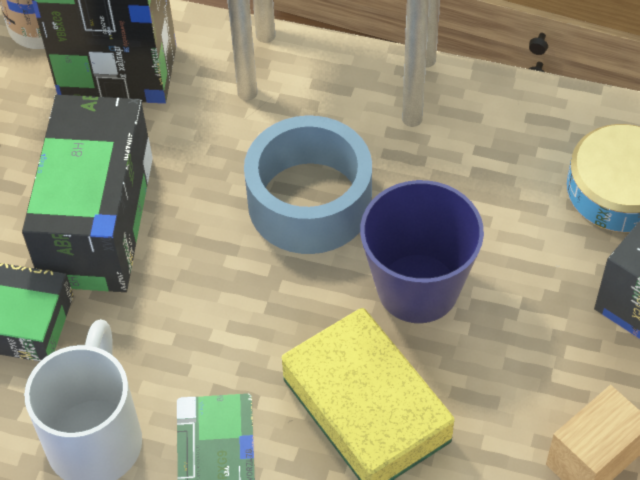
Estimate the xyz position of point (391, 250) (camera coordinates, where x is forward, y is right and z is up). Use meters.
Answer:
(1.092, 0.054, -0.008)

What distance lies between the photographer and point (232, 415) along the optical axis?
103.7 centimetres

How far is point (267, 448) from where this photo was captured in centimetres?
102.3

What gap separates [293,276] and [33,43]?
322 mm

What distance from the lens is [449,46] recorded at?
2.167 meters

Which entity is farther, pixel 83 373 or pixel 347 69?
pixel 347 69

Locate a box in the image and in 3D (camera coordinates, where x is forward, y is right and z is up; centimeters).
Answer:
(90, 191), at (105.6, -16.8, 3.5)

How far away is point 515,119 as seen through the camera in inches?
46.53

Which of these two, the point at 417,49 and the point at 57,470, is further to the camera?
the point at 417,49

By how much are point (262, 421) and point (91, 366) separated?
0.129m

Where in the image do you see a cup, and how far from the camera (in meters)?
(420,247), 1.100 meters

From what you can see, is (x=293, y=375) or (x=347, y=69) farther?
(x=347, y=69)

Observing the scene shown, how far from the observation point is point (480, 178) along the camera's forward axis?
1.150 meters

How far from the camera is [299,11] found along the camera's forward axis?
222.8 cm

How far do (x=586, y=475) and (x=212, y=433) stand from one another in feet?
0.863

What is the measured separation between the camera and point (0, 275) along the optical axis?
1.069 meters

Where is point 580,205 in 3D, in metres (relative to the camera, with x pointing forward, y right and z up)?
(1.116, 0.201, 0.027)

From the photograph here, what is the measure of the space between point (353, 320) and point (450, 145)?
0.667 ft

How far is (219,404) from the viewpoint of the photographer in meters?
1.042
